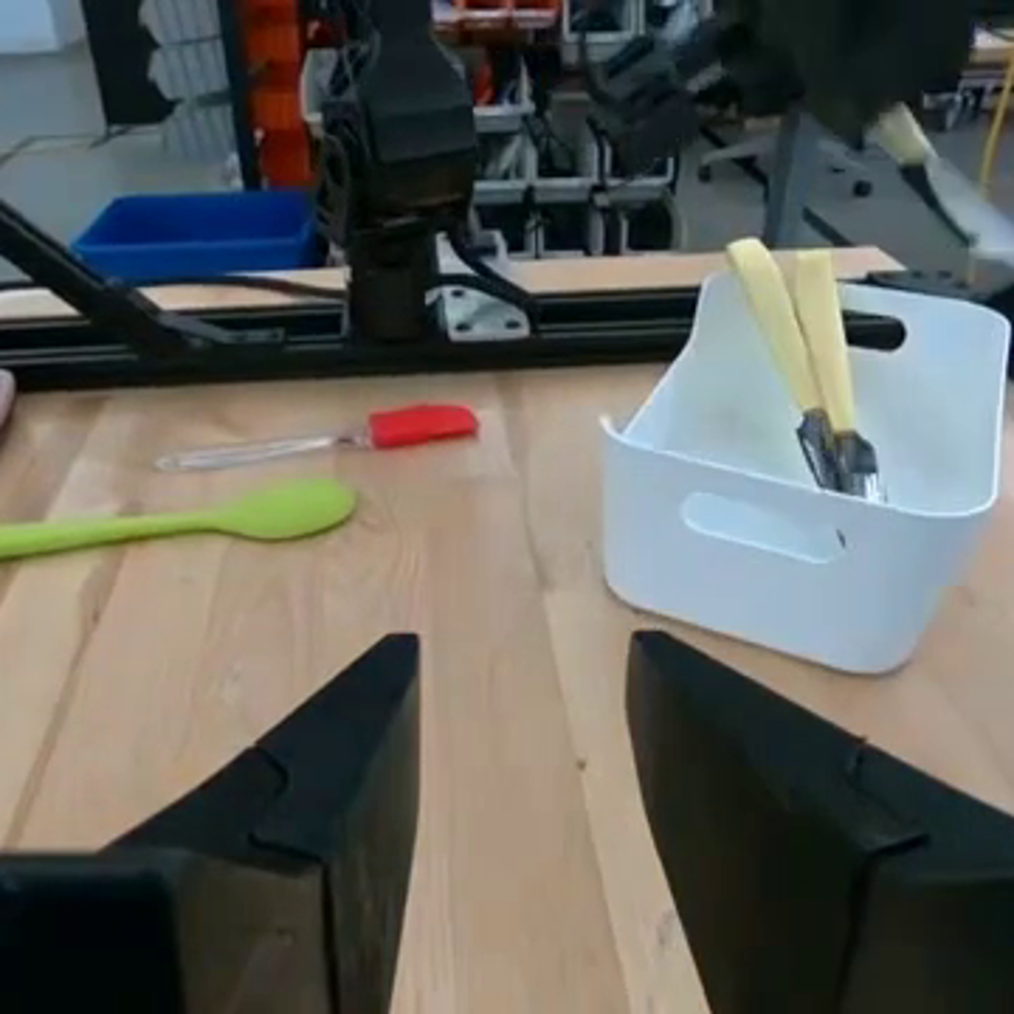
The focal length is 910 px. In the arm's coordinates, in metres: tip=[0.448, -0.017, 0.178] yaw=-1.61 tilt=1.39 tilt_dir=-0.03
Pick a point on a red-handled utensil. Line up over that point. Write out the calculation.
Red-handled utensil: at (401, 426)
Spot straight below the gripper: below the image
Error right in the image ≈ -0.035 m
Error up in the image ≈ 0.367 m
Image right, in the arm's axes = (cos(yaw), sin(yaw)) = (cos(-1.61), sin(-1.61)) = (-0.039, -0.999)
Image up, in the arm's axes = (-sin(yaw), cos(yaw)) = (0.999, -0.039)
Move = error right * image right + error up * image up = -0.035 * (-0.039, -0.999) + 0.367 * (0.999, -0.039) = (0.368, 0.021) m
Goal = tip + move = (0.448, -0.017) + (0.368, 0.021) = (0.816, 0.004) m
Distance to move = sqrt(0.368^2 + 0.021^2) = 0.369 m
Lined up before the move (within 0.02 m)? 0.369 >= 0.02, so no
